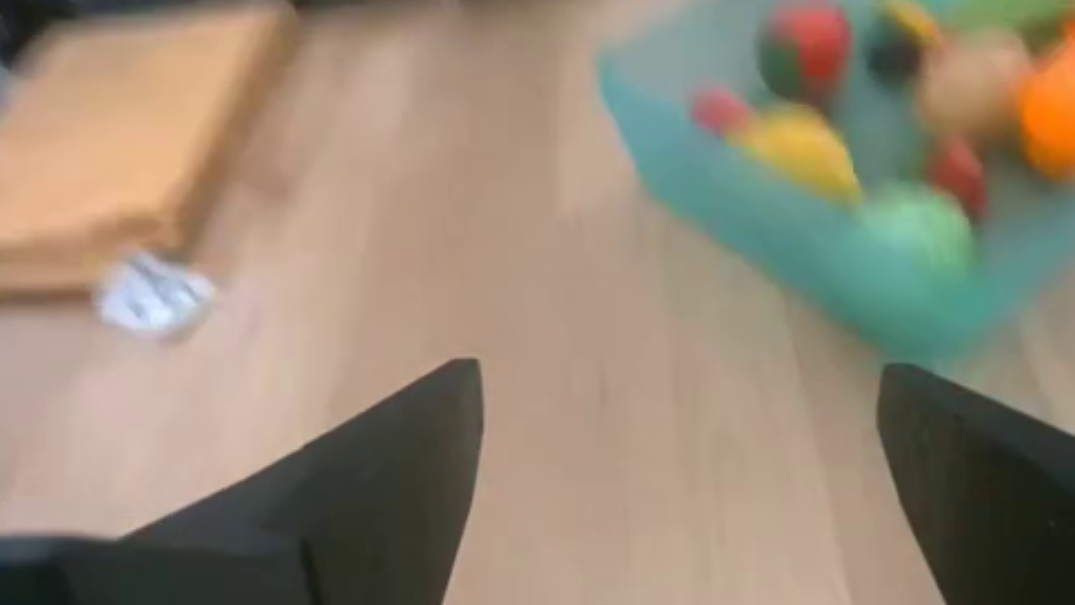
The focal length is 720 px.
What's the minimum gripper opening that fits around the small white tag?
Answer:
3.7 centimetres
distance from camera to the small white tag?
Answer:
34.8 centimetres or so.
